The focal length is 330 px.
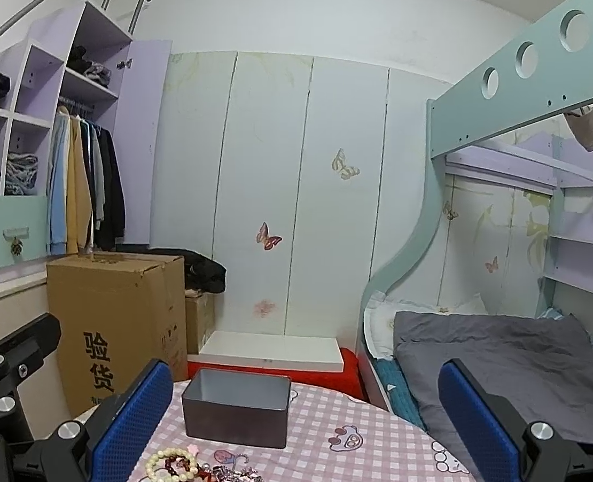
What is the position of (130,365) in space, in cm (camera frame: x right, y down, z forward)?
(-54.4, 39.4, 92.7)

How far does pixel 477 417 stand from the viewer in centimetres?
7.2

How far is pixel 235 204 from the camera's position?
5.236ft

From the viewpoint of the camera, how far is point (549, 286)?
5.130 feet

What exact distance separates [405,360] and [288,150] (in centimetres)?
108.3

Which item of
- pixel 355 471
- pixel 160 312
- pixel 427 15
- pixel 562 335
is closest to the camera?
pixel 355 471

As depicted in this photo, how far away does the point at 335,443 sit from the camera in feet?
1.300

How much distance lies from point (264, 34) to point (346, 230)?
1.144 m

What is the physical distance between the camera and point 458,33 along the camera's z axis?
1.515 m

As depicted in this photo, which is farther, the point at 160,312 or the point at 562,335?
the point at 562,335

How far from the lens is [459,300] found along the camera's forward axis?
1608 millimetres

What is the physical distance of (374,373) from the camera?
4.067 ft

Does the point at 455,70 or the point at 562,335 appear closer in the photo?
the point at 562,335

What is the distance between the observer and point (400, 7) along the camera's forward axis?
4.952 feet

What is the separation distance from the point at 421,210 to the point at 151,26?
6.087 feet

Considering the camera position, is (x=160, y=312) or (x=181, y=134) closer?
(x=160, y=312)

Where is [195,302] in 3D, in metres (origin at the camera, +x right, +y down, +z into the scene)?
(-0.416, 0.250, 1.307)

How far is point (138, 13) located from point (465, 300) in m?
2.469

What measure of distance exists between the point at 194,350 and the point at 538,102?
1.535 m

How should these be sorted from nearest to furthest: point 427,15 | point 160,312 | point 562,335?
1. point 160,312
2. point 562,335
3. point 427,15

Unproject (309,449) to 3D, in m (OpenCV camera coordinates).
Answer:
(0.016, 0.280, 0.383)

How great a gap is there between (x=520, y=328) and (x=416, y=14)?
5.867 feet

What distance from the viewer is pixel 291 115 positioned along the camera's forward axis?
1558 millimetres
